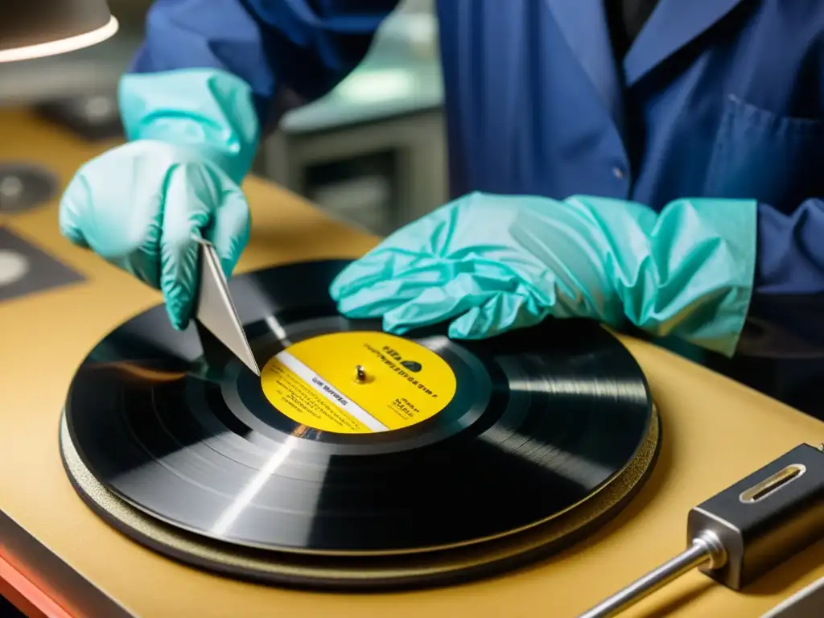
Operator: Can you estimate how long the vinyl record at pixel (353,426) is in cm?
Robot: 28.6
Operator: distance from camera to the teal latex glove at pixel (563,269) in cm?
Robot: 84.1
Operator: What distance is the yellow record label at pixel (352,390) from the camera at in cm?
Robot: 77.0
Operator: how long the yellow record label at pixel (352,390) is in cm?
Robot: 10.1
